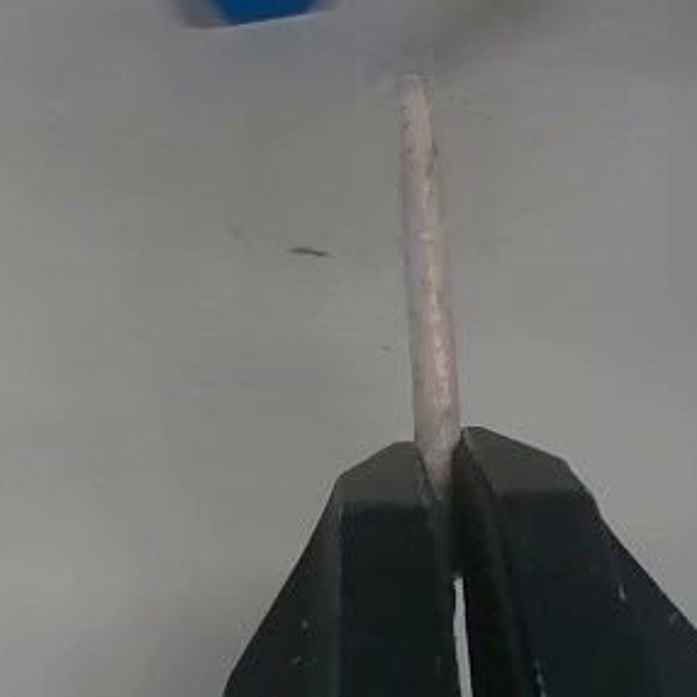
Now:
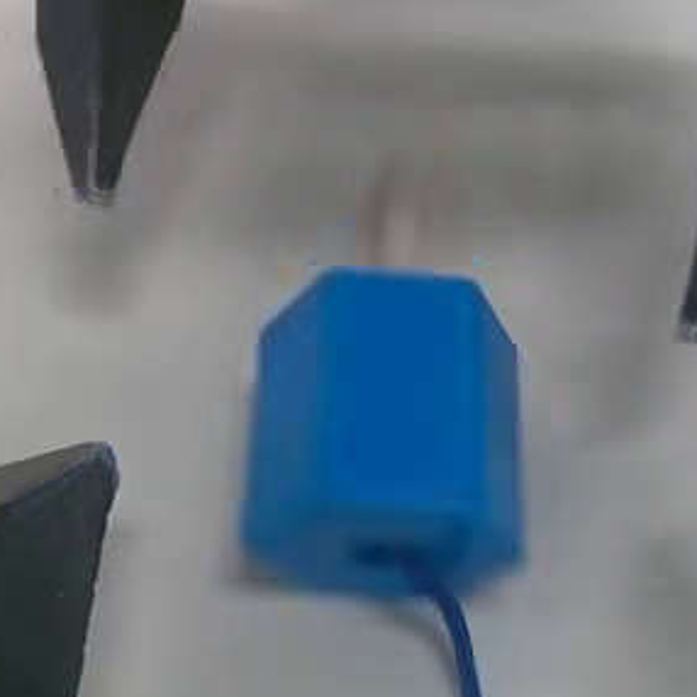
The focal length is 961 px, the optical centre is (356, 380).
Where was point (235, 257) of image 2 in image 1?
out of view
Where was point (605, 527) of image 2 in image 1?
[520, 93]
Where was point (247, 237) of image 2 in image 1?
out of view
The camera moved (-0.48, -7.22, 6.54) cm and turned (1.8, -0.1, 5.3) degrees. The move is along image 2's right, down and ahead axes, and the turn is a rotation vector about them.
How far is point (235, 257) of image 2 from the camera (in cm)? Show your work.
In image 1: out of view, so can't triangulate
Depth ≈ 14.6 cm
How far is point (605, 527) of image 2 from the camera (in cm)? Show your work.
In image 1: (520, 93)
Lens distortion: small
With the camera's turn undone = (520, 93) rotated by (-1.8, 0.1, -5.3) degrees = (495, 112)
Disparity in y = 112 − 527 = -415 px
Pixels from centre = 112 − 380 = -268 px
Depth = (focal length × move down − pixels from centre × move ahead) / disparity = (961 × (-7.22) − (-268) × 6.54) / (-415) = (-6938.42 − (-1752.72)) / (-415) = -5185.7 / (-415) = 12.5 cm
